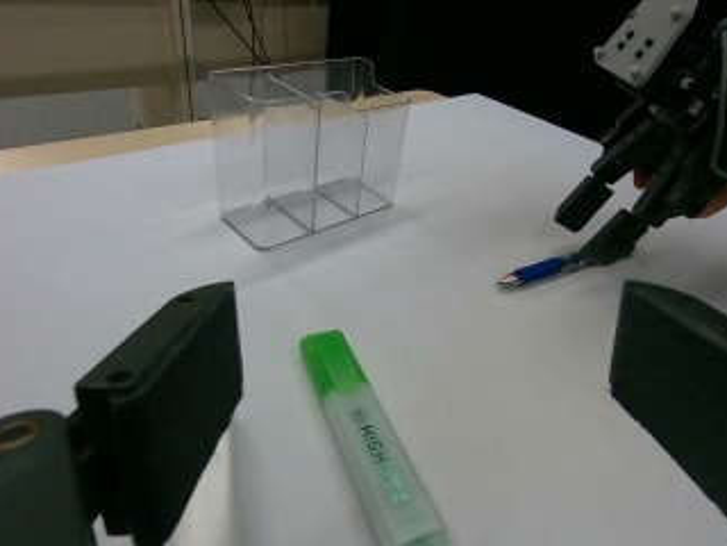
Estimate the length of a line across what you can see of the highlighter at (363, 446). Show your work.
Actual size ~ 2.4 cm
Edges: (344, 456), (395, 431)
Apparent size = sqrt((395 - 344)**2 + (456 - 431)**2) = 57 px
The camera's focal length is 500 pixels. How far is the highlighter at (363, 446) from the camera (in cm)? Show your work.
Distance from the camera = focal length * actual size / apparent size = 500 * 2.4 / 57 = 21.1 cm
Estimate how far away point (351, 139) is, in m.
0.332
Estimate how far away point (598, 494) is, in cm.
21.7
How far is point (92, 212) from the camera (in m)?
0.345
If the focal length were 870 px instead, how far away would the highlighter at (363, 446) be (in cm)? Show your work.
Distance from the camera = focal length * actual size / apparent size = 870 * 2.4 / 57 = 36.6 cm
